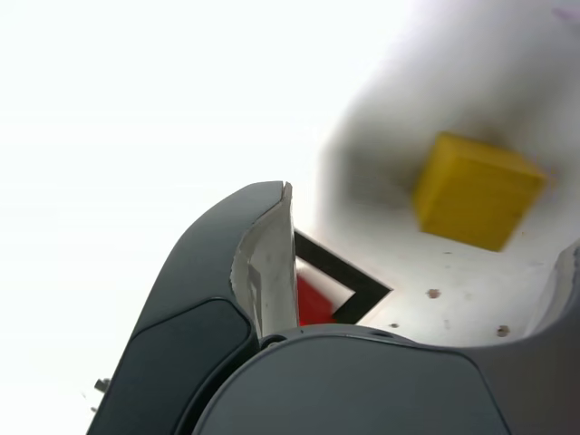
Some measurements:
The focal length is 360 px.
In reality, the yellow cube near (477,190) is five centimetres wide.
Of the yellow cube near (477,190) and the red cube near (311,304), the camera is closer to the yellow cube.
